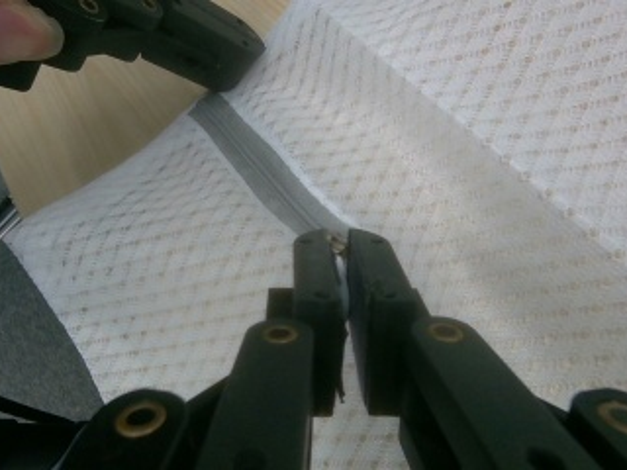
Operator: Need depth of the surface at (x=75, y=44) from the camera. A rough figure will do. Tell me briefly.
Robot: Looks like 115 millimetres.
Operator: What is the depth value of the surface at (x=586, y=224)? A rough figure will do. Tell me briefly.
Robot: Roughly 121 millimetres from the viewpoint.
Operator: So is the surface at (x=616, y=357) further from the camera than 200 millimetres, would you say? (Y/N)
Robot: N
Operator: distance the surface at (x=445, y=132) and the surface at (x=514, y=24)
A rough figure will do. Tell me briefly.
Robot: Roughly 43 millimetres.
Operator: Range to the surface at (x=514, y=24)? A rough figure will do. Answer in a sentence.
Robot: Its depth is about 143 millimetres.
Operator: What depth would a depth sensor at the camera report for the surface at (x=161, y=91)? A rough figure will do. Tell me briefly.
Robot: Somewhere near 189 millimetres.
Operator: What distance separates the surface at (x=445, y=132) from the camera? A rough figure will do. Tell me briefly.
Robot: Depth: 141 millimetres.
Operator: How far is it from the surface at (x=616, y=357) over to the surface at (x=586, y=224)? A rough figure will do. Tell me briefly.
Robot: Best guess: 36 millimetres.
